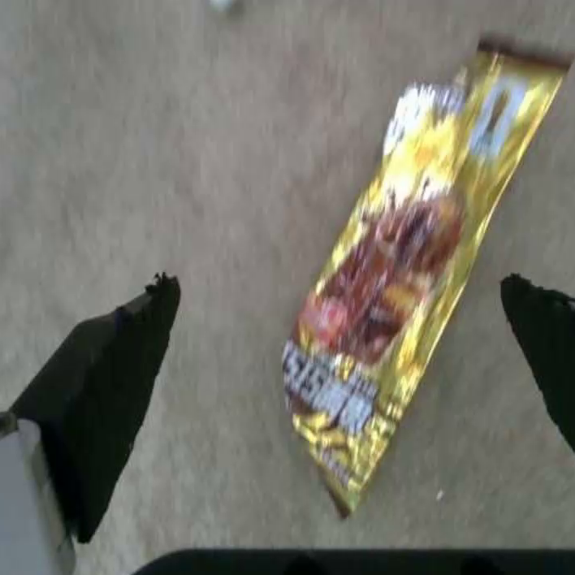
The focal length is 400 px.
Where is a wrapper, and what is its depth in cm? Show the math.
Position in the image: (378, 309)
Edges: (342, 233), (462, 289)
Apparent size = √((462 - 342)² + (289 - 233)²) = 132 px
Real size ≈ 6.9 cm
Depth = focal length · real size / apparent size = 400 · 6.9 / 132 = 20.9 cm
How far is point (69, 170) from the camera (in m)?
0.288
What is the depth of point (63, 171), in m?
0.289
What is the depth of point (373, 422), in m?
0.205
